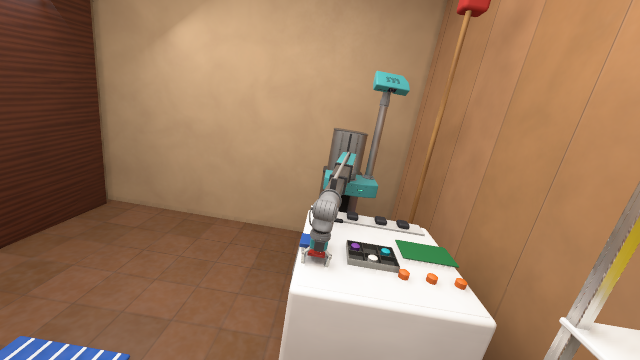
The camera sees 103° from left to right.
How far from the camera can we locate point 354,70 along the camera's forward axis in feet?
7.705

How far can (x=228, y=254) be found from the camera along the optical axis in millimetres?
2234

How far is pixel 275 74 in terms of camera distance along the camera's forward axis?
2.393m

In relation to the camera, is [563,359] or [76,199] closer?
[563,359]

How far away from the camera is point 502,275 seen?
3.449 feet

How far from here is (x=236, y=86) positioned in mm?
2441

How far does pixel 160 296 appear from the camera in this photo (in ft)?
5.541

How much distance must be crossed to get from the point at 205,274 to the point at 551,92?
2.266 meters

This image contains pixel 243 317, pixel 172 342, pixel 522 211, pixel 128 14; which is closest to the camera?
pixel 522 211

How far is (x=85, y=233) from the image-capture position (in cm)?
219.6

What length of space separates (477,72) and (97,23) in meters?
3.195

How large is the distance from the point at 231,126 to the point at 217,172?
0.515 m

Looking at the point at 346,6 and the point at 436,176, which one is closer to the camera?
the point at 436,176

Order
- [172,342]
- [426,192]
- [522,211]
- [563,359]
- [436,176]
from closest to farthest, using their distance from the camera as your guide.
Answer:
1. [563,359]
2. [522,211]
3. [172,342]
4. [436,176]
5. [426,192]

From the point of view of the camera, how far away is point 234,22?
7.514 feet

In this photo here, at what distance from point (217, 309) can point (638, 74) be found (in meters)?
2.134

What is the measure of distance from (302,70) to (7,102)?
2.143 metres

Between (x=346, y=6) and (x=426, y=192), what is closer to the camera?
(x=426, y=192)

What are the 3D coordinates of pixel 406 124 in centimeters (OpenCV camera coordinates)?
(83.1, -53.3, 245.6)

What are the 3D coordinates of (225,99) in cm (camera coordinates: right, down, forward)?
(-91.7, -78.1, 247.9)

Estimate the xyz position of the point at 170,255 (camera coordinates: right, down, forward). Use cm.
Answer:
(-122.7, 62.0, 209.8)

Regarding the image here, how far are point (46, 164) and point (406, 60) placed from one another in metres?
3.163

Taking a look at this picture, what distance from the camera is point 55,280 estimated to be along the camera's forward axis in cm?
167.7
